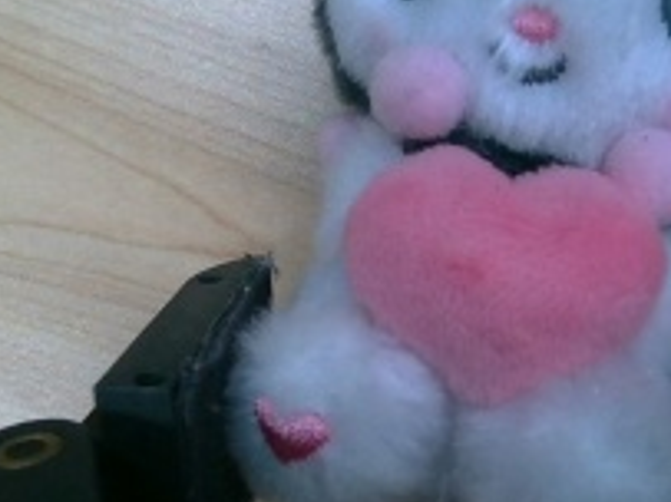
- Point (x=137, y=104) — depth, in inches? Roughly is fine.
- That's 5 in.
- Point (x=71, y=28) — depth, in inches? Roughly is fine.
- That's 5 in.
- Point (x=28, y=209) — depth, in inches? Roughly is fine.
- That's 5 in.
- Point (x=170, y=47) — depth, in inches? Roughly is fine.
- That's 5 in.
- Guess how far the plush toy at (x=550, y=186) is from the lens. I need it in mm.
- 66 mm from the camera.
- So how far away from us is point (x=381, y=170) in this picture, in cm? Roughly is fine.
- The depth is 7 cm.
